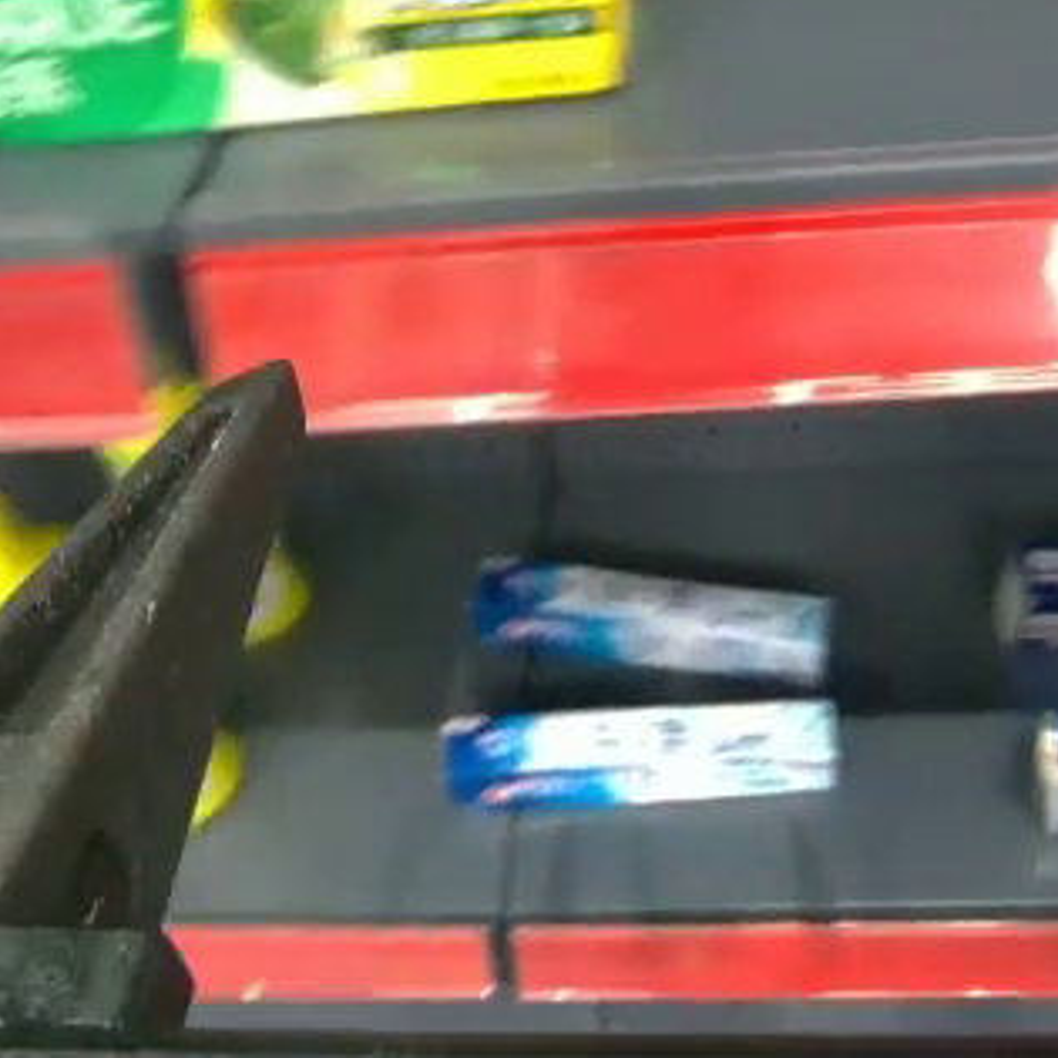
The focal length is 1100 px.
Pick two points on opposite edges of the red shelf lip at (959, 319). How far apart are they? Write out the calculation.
Real span ≈ 4.2 cm
Edge pixels: (952, 203), (964, 394)
Span in pixels = sqrt((964 - 952)^2 + (394 - 203)^2) = 191 px
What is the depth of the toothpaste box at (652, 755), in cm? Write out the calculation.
Real span ≈ 21.2 cm
Edge pixels: (448, 766), (837, 746)
Span in pixels = sqrt((837 - 448)^2 + (766 - 746)^2) = 390 px
Distance from the camera = focal length * real span / span in pixels = 1100 * 21.2 / 390 = 59.8 cm
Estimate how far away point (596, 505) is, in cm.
74.1
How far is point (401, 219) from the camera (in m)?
0.244
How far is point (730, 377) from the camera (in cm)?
24.6
